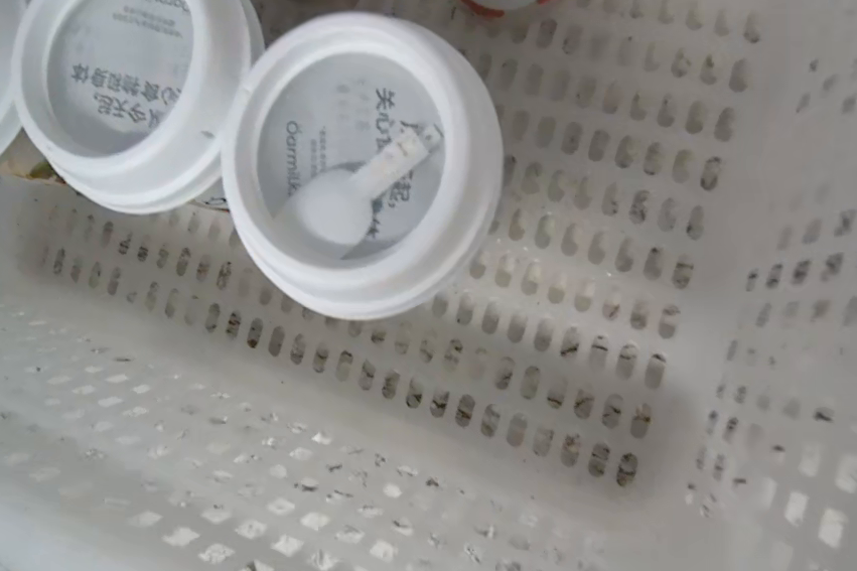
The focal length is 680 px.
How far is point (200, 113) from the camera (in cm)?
17.6
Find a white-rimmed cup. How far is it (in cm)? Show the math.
Location: (356, 78)
Edge pixels: (227, 139), (499, 194)
Apparent span = √((499 − 227)² + (194 − 139)²) = 278 px
Real span ≈ 6.9 cm
Distance = focal length × real span / apparent span = 680 × 6.9 / 278 = 16.9 cm
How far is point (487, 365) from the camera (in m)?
0.236
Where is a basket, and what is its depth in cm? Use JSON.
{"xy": [483, 522], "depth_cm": 20.4}
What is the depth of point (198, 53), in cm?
17.5
